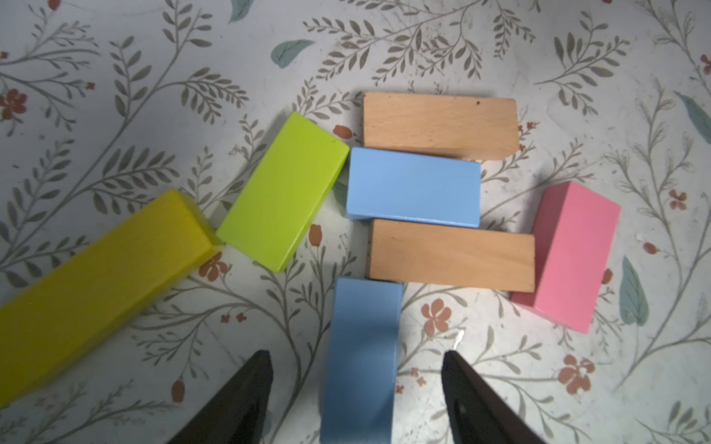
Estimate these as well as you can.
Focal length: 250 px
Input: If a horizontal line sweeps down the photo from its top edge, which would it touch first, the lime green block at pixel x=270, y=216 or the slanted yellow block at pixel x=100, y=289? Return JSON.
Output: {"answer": "the lime green block"}
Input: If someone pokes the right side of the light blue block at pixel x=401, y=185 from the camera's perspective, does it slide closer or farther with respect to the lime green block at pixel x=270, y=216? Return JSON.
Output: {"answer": "closer"}
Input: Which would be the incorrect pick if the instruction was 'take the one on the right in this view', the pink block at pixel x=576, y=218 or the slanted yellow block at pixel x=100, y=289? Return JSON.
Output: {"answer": "the slanted yellow block"}
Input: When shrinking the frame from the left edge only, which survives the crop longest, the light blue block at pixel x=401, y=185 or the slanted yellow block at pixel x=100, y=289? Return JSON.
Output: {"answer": "the light blue block"}
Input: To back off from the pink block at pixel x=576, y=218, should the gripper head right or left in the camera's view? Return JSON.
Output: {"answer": "left"}
